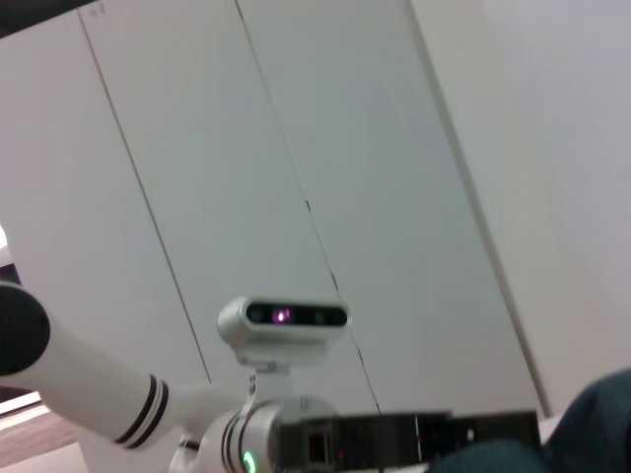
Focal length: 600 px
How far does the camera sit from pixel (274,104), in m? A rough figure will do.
1.49 meters
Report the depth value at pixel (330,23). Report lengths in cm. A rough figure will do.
146 centimeters
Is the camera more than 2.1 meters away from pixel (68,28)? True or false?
False
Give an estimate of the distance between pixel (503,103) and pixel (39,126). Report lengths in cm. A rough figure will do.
111 centimeters
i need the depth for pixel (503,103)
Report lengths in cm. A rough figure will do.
106 centimeters
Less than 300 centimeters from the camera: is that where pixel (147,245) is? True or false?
True
